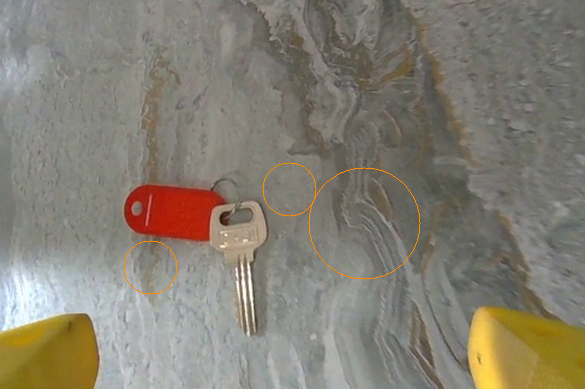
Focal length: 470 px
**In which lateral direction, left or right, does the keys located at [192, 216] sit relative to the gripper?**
From the hand's current position, the keys located at [192, 216] are to the left.

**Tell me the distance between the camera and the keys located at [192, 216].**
The camera is separated from the keys located at [192, 216] by 200mm.

